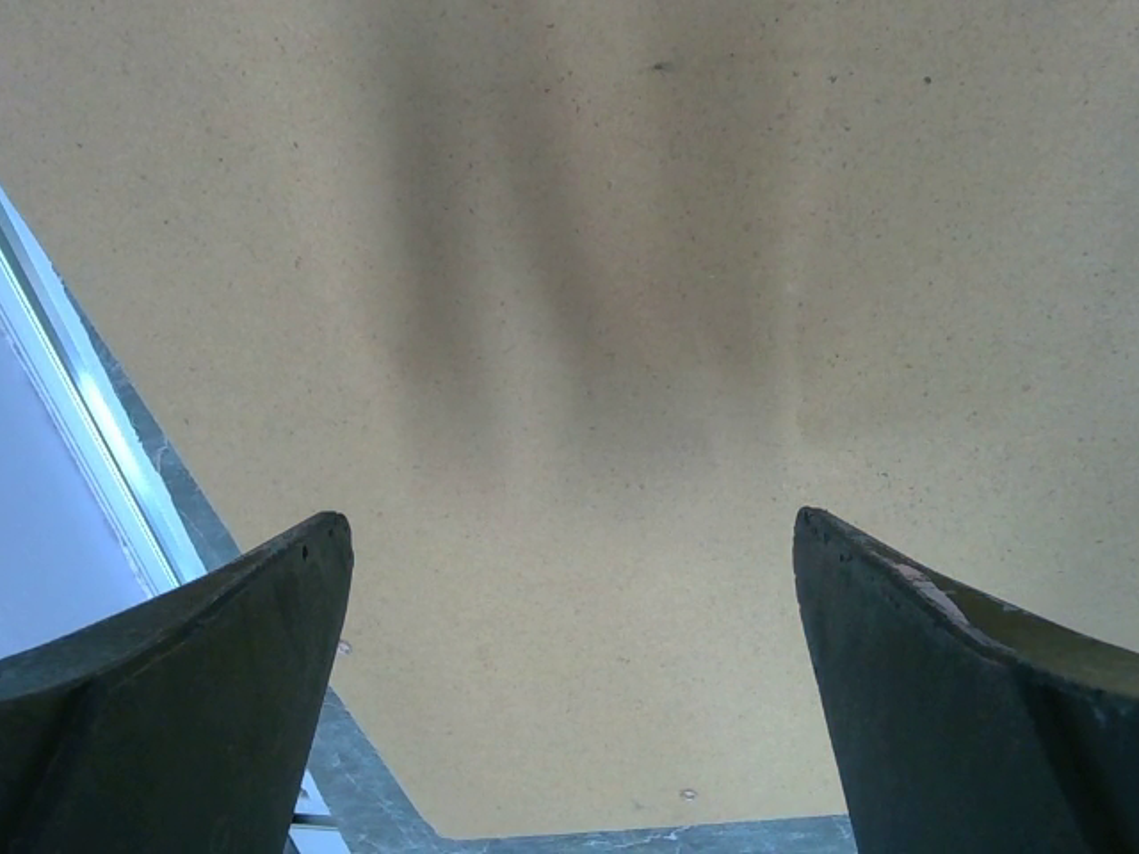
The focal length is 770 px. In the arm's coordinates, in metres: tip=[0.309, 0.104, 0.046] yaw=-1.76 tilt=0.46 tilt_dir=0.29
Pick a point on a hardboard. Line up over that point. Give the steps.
Hardboard: pixel (563, 283)
Spot straight below the gripper: (601, 443)
Offset right in the image ~ -0.008 m
Offset up in the image ~ 0.038 m
Image right, in the arm's axes = (cos(yaw), sin(yaw)) = (cos(-1.76), sin(-1.76)) = (-0.188, -0.982)
Image up, in the arm's axes = (-sin(yaw), cos(yaw)) = (0.982, -0.188)
Move = offset right * image right + offset up * image up = -0.008 * (-0.188, -0.982) + 0.038 * (0.982, -0.188) = (0.039, 0.001) m
Target = tip + move = (0.309, 0.104) + (0.039, 0.001) = (0.348, 0.105) m
Length of the move = sqrt(0.039**2 + 0.001**2) = 0.039 m
Already lined up (within 0.02 m)? 0.039 >= 0.02, so no
